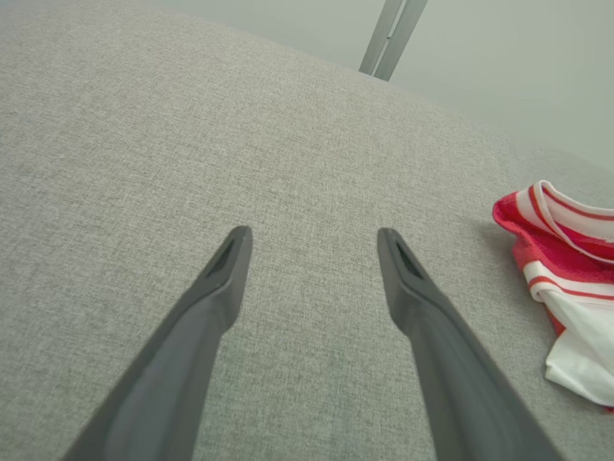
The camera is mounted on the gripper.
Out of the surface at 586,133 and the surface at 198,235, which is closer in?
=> The surface at 198,235 is in front.
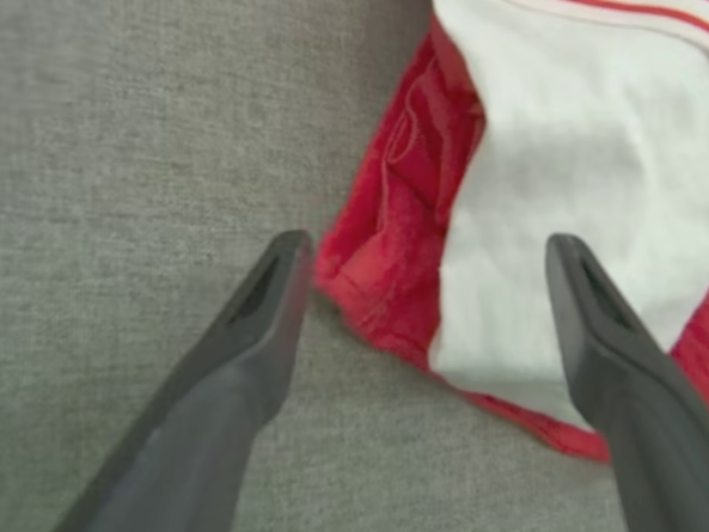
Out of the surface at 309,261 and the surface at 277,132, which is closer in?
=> The surface at 309,261 is in front.
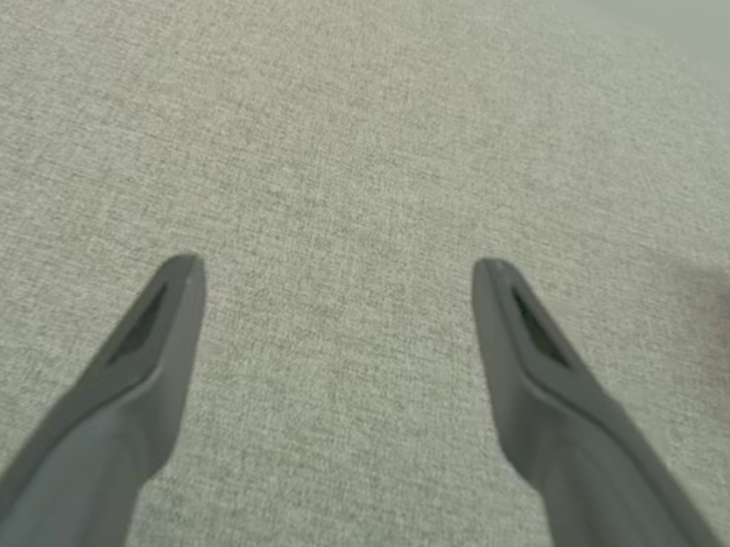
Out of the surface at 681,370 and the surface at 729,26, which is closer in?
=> The surface at 681,370 is in front.
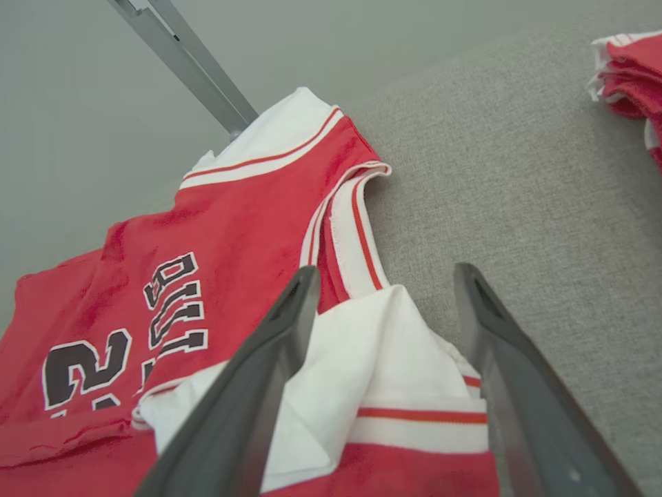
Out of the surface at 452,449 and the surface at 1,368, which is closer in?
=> The surface at 452,449 is in front.
